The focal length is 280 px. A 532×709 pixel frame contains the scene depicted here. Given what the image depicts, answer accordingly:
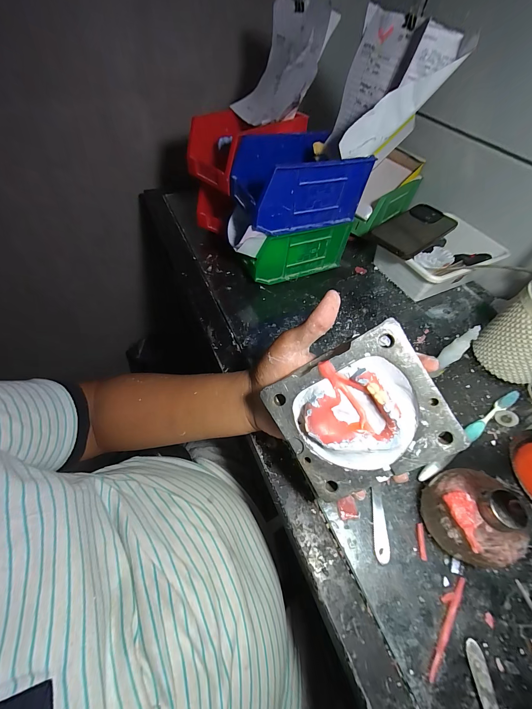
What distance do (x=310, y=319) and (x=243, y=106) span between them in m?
0.40

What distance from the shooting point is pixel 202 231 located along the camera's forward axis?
0.50 metres

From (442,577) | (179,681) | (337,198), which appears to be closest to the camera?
(179,681)

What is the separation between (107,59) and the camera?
46.2 cm

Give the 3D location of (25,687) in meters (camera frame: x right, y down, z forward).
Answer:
(-0.131, 0.182, 0.150)

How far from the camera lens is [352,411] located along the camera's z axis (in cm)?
23.8

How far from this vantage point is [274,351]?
0.26 meters

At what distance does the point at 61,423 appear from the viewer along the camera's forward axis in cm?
30.4

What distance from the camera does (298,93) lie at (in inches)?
14.70

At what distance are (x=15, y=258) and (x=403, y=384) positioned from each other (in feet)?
2.88

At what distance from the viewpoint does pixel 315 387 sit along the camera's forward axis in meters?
0.23

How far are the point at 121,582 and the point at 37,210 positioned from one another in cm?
73.9

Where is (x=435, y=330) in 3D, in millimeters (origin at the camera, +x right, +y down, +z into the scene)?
(261, -37, 422)

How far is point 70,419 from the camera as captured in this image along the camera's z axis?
0.31 meters

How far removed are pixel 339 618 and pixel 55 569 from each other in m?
0.22

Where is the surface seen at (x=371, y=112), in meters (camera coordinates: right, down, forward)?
(0.115, -0.263, 0.300)

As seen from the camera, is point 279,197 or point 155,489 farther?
point 279,197

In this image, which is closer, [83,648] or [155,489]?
[83,648]

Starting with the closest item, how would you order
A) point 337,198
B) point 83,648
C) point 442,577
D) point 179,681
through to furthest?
point 83,648 < point 179,681 < point 442,577 < point 337,198

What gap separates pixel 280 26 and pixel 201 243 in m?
0.31

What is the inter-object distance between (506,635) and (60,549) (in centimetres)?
35.9

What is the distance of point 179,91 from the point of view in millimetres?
464

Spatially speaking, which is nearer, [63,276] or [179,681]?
[179,681]
